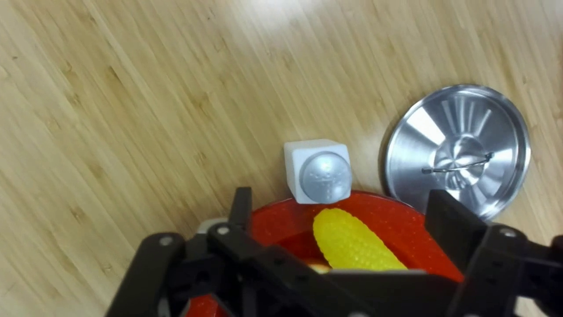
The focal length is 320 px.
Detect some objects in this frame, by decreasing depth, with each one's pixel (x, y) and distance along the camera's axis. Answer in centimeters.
1. silver metal pot lid: [470, 142], 25.3 cm
2. red bowl: [287, 223], 24.4 cm
3. yellow toy corn: [345, 242], 21.9 cm
4. white salt shaker: [318, 171], 18.6 cm

